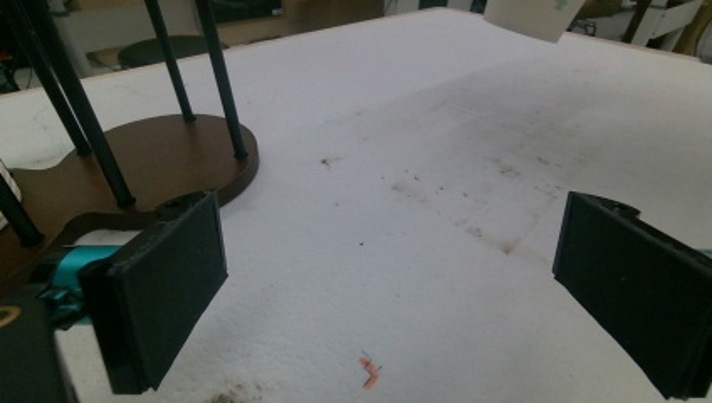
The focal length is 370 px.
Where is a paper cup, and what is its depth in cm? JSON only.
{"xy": [539, 19], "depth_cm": 22.8}
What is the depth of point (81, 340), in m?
0.120
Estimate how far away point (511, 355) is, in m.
0.134
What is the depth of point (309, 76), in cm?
35.5
